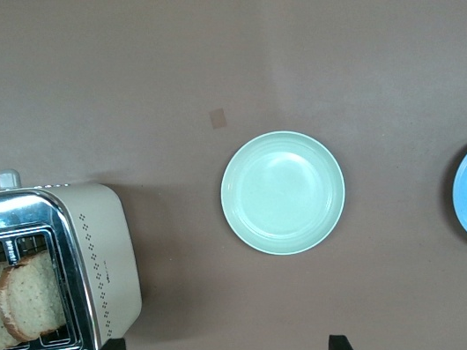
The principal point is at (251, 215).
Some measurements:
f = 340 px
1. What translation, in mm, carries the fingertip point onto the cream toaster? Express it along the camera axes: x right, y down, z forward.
(-192, -7, 288)
